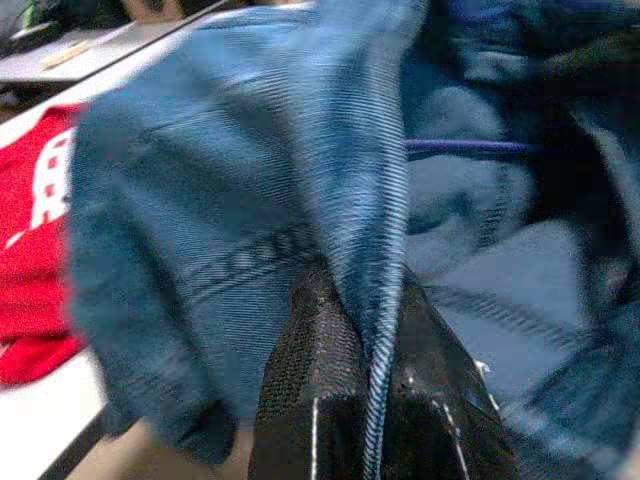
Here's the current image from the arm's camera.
camera depth of point (x=433, y=309) - 7.0 centimeters
Distance (point (x=216, y=105), point (x=189, y=122)) - 0.9 centimeters
more distant of point (x=189, y=122) / point (x=75, y=444) - Point (x=75, y=444)
point (x=239, y=21) distance from point (x=166, y=118) - 4.1 centimeters
depth order point (x=130, y=371) vs point (x=166, y=118) - farther - Point (x=130, y=371)
point (x=216, y=105) distance from lens - 10.2 centimeters
depth to point (x=239, y=21) - 12.3 centimeters
line length point (x=130, y=371) to point (x=75, y=444) - 14.1 centimeters
